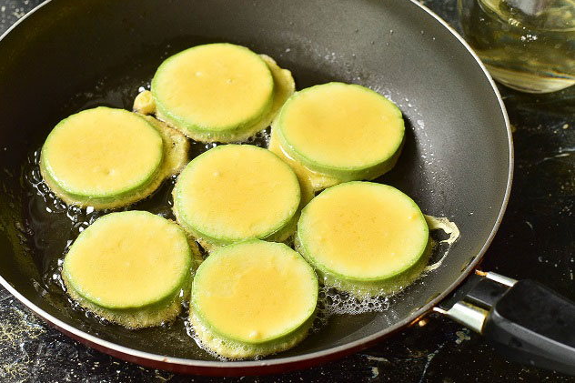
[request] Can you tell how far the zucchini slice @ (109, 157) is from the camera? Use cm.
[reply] ~53.5cm
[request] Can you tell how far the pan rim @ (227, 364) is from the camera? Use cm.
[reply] ~42.7cm
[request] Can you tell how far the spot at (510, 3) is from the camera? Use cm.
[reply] ~54.1cm
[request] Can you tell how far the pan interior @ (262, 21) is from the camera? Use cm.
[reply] ~59.7cm
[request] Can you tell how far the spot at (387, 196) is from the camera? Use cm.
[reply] ~51.3cm
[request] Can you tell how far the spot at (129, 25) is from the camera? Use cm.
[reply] ~59.0cm
